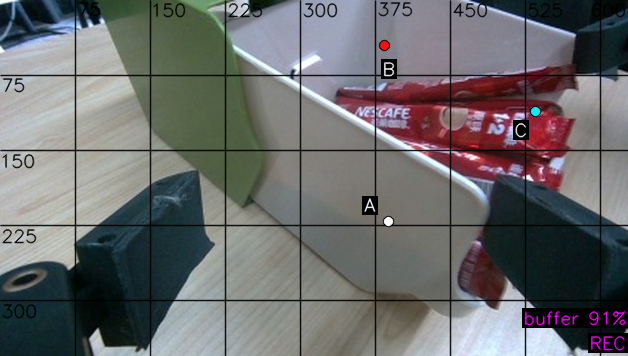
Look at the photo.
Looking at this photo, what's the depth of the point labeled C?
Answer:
15.4 cm
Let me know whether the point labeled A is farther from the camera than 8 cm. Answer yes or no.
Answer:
Yes
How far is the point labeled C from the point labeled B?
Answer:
11.2 cm
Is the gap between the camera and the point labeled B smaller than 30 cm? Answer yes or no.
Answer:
Yes
